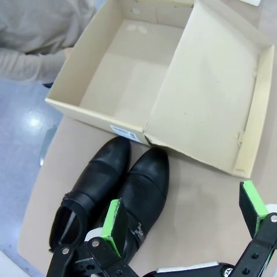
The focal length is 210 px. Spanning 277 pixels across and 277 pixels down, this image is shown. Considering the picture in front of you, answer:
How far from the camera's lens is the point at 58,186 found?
1.501 feet

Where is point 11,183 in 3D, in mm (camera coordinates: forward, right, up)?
(1515, -1083, -362)

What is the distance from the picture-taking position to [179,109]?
1.115 ft

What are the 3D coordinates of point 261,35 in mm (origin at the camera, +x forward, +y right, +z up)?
(391, 283, 248)

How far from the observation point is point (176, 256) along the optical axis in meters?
0.368

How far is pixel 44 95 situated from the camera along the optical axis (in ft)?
5.360

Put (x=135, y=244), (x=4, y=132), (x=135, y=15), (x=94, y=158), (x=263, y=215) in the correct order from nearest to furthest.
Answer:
1. (x=263, y=215)
2. (x=135, y=244)
3. (x=94, y=158)
4. (x=135, y=15)
5. (x=4, y=132)

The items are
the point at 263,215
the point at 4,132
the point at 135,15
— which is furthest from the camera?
the point at 4,132

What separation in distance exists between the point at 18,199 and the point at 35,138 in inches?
20.67

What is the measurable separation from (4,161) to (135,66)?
5.413 ft

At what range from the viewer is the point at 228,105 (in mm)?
389

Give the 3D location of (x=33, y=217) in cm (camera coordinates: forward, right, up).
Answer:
(45.2, -26.5, -19.4)

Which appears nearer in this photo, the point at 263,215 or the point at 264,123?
the point at 263,215

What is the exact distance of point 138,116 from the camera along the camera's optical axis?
1.501ft

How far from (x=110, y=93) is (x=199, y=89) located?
8.62 inches

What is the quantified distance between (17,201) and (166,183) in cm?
156.0

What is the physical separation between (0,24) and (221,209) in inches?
25.80

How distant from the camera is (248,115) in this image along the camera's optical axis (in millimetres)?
412

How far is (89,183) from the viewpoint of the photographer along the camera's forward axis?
37.7cm

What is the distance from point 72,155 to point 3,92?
6.112ft

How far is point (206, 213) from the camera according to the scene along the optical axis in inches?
14.93

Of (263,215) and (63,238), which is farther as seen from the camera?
(63,238)
